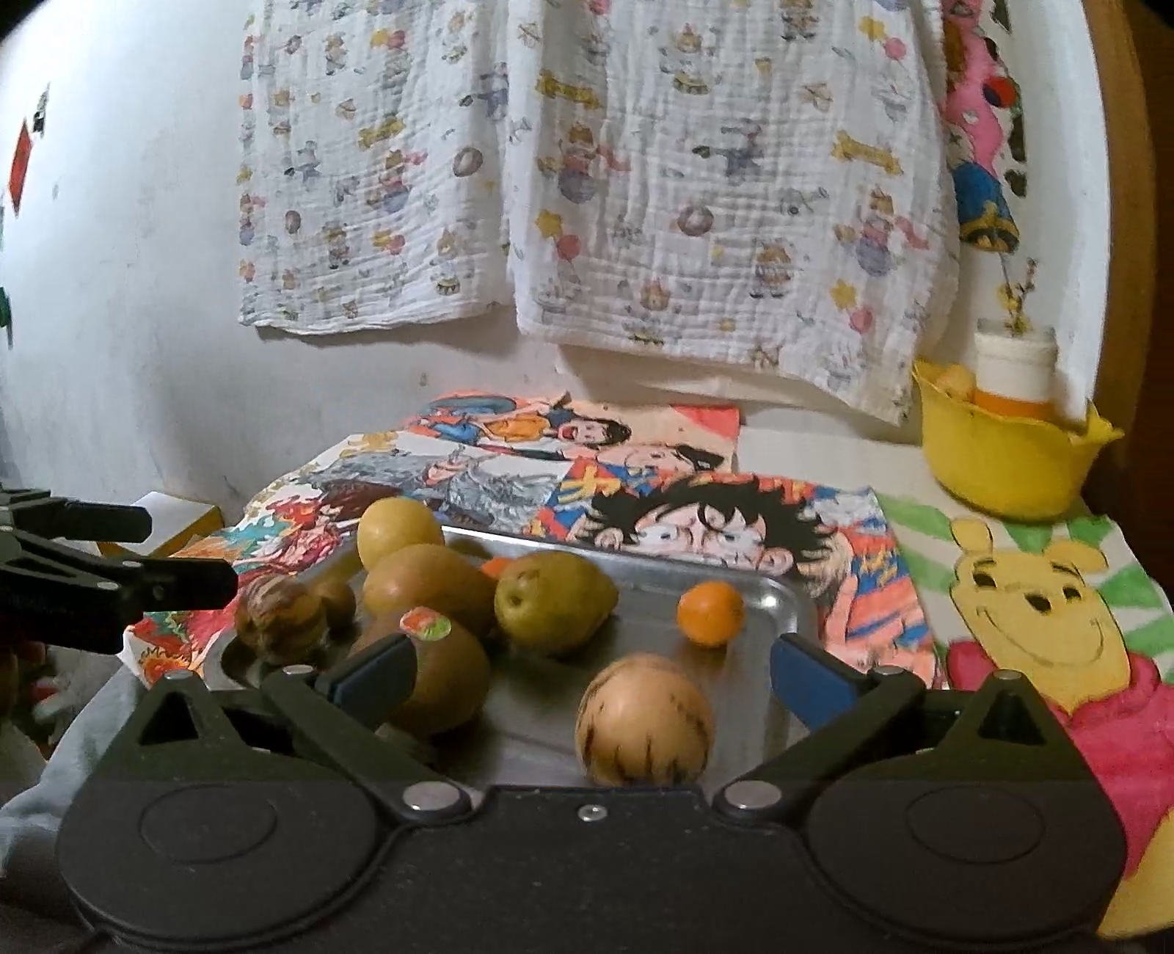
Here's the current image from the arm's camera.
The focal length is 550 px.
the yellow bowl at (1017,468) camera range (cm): 34.1
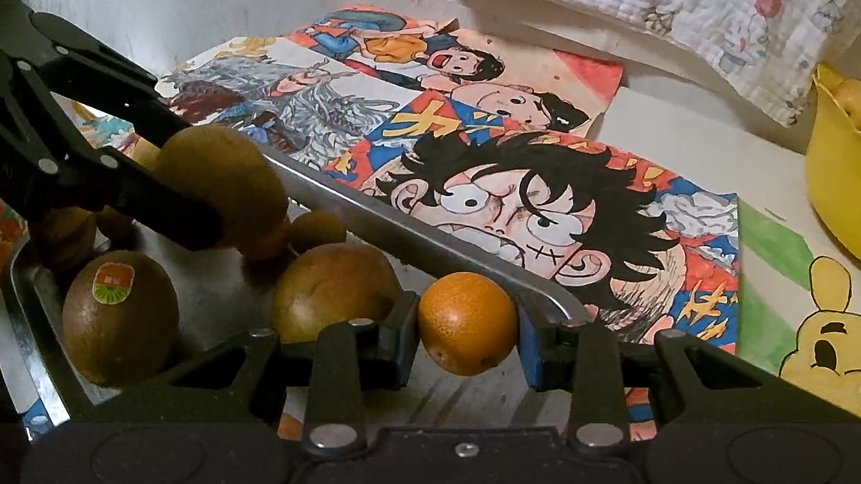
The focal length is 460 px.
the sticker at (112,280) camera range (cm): 13.5
